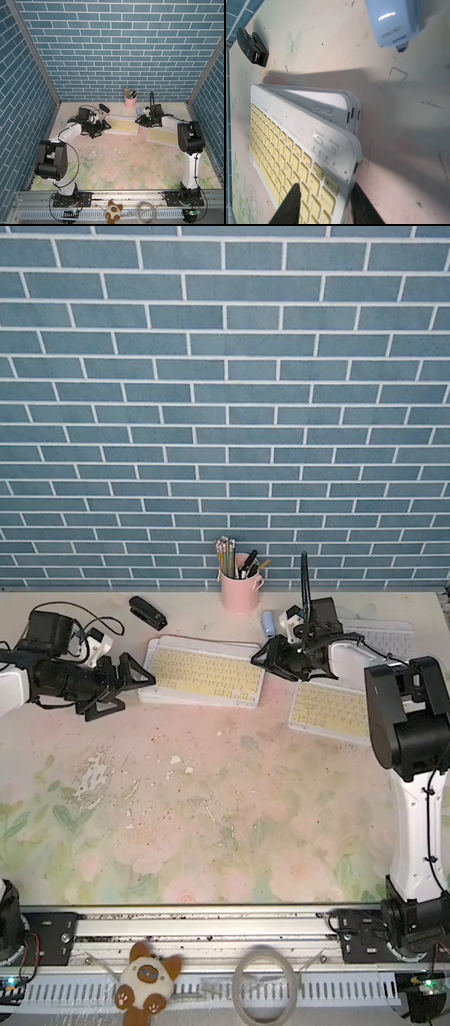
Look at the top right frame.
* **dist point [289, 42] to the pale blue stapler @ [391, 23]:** 6.8 in
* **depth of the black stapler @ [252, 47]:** 9.2 in
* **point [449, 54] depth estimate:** 3.4 in
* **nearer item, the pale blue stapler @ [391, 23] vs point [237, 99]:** The pale blue stapler @ [391, 23]
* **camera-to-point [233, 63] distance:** 18.1 in
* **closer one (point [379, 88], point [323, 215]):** Point [323, 215]
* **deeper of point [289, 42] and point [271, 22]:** Point [271, 22]
